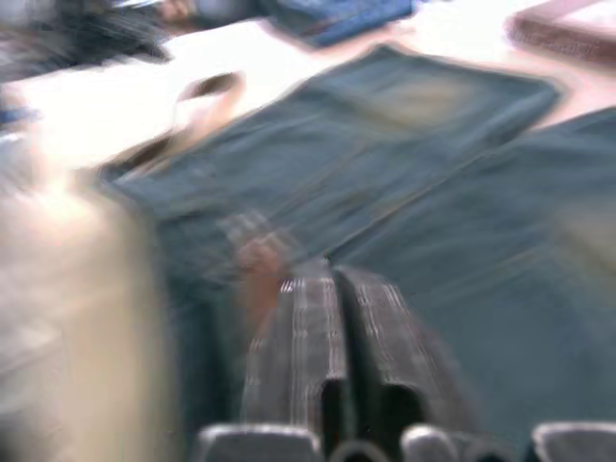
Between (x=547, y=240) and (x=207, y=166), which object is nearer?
(x=547, y=240)

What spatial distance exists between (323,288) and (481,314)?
0.634ft

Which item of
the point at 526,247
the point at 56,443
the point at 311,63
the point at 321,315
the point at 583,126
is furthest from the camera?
the point at 311,63

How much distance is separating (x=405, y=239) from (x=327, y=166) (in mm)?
111

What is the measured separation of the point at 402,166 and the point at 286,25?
1.436ft

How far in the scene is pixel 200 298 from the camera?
0.261 m

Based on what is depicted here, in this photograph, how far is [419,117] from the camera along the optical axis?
0.395 meters

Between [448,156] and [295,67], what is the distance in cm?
28.3

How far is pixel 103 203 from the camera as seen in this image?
13.88 inches

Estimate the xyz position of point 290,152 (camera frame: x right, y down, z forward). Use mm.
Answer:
(-18, -77, 373)

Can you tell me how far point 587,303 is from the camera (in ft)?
0.745

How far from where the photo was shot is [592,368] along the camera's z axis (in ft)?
0.661

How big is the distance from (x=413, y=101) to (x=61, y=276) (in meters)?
0.383

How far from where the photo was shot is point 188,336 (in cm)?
24.4

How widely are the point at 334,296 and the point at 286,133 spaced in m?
0.346

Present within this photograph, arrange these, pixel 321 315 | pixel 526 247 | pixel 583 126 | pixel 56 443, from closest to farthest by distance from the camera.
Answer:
pixel 321 315 < pixel 56 443 < pixel 526 247 < pixel 583 126

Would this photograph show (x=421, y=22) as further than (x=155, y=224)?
Yes

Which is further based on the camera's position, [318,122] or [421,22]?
[421,22]

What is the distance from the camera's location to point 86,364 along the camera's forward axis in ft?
0.788

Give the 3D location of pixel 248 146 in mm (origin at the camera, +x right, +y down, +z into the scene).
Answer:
(-61, -86, 387)

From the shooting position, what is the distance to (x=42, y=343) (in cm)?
25.4

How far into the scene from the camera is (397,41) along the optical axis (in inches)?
21.82

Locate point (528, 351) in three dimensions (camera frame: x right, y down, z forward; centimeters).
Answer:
(12.5, 6.9, 21.2)
